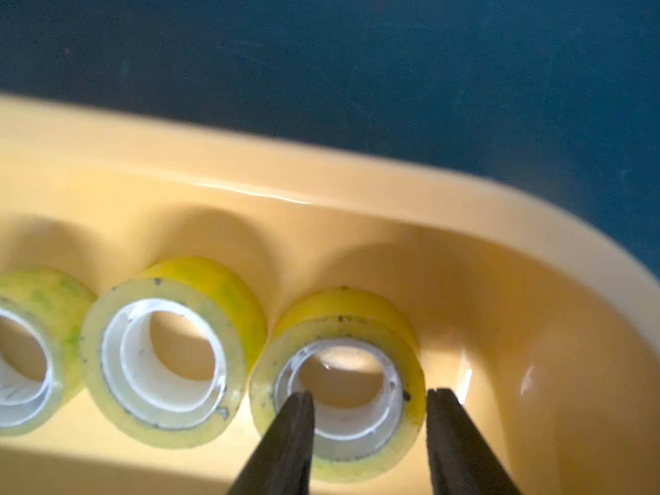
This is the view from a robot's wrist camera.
From the viewpoint of this photo, the end tape roll at pixel (x=339, y=381) is 4 inches away.
